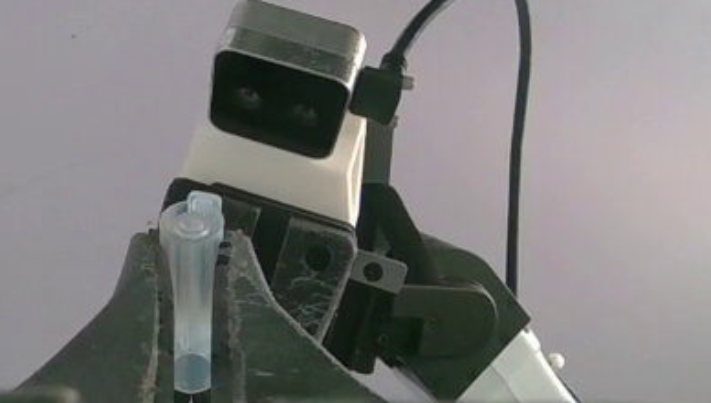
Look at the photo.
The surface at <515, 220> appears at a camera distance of 81 cm.
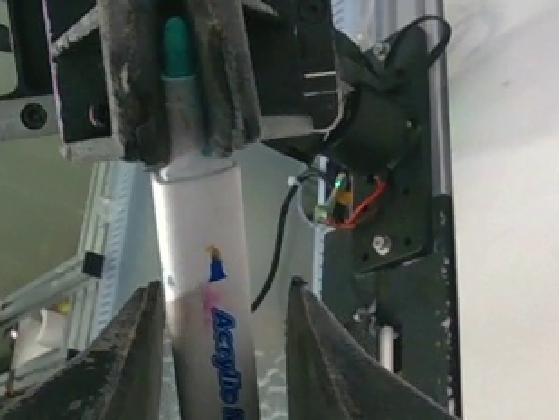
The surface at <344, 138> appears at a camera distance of 55 cm.
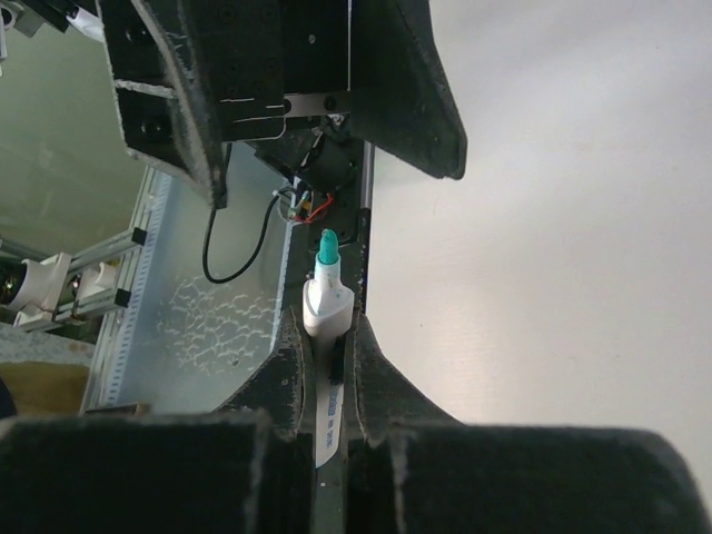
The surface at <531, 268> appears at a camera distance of 42 cm.
